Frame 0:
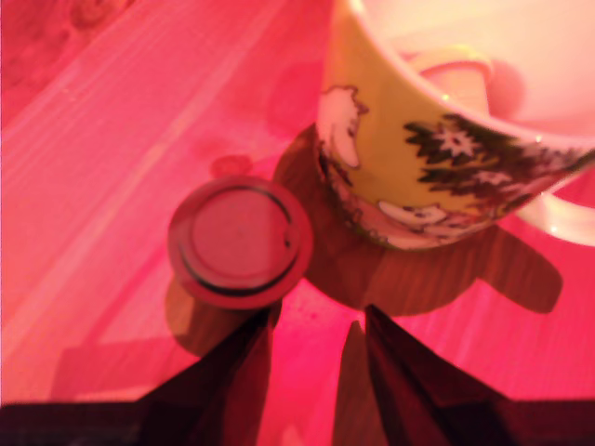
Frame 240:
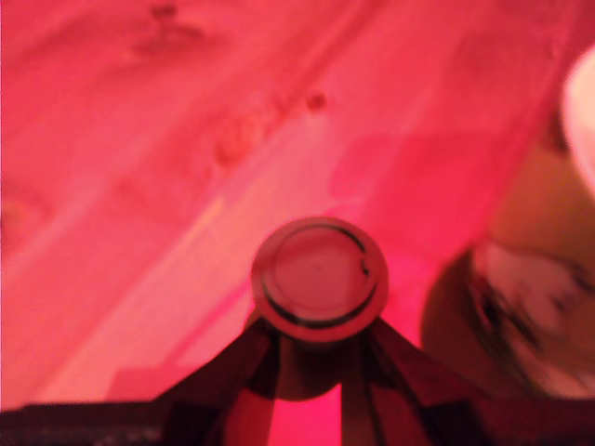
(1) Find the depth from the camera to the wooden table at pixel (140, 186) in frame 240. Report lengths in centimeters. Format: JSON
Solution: {"estimate_cm": 17.3}
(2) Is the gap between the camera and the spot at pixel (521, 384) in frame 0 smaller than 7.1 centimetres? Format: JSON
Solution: {"estimate": false}
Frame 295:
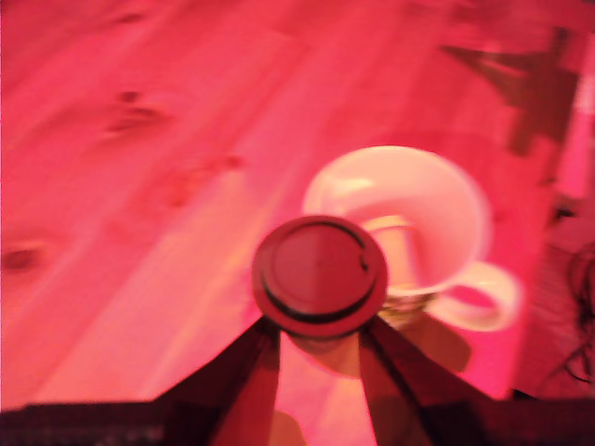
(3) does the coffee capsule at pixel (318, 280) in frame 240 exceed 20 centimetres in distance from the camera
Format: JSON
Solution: {"estimate": false}
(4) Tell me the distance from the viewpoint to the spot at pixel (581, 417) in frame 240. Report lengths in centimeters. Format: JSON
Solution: {"estimate_cm": 5.3}
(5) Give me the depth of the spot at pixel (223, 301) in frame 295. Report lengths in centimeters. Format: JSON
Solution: {"estimate_cm": 25.6}
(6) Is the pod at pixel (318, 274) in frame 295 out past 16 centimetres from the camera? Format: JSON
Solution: {"estimate": false}
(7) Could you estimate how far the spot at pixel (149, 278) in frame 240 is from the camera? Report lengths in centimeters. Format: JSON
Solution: {"estimate_cm": 15.2}
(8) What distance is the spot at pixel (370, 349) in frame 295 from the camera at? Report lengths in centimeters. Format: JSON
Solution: {"estimate_cm": 10.7}
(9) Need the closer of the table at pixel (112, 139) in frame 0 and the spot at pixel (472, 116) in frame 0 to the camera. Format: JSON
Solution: {"estimate": "spot at pixel (472, 116) in frame 0"}
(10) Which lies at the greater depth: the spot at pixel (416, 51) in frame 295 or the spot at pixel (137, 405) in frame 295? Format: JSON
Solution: {"estimate": "spot at pixel (416, 51) in frame 295"}
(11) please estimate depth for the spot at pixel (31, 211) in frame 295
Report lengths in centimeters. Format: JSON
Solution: {"estimate_cm": 28.4}
